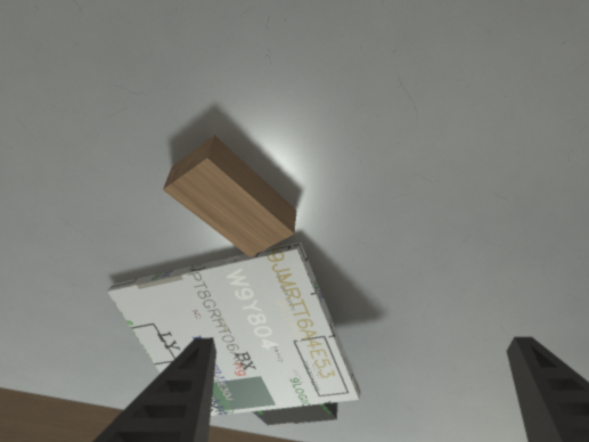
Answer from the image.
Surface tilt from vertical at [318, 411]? 90°.
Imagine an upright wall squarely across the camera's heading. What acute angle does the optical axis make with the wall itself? 45°.
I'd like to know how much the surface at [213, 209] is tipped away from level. 0°.
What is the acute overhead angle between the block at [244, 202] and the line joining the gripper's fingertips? 50°.
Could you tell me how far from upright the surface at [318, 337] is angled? 71°.
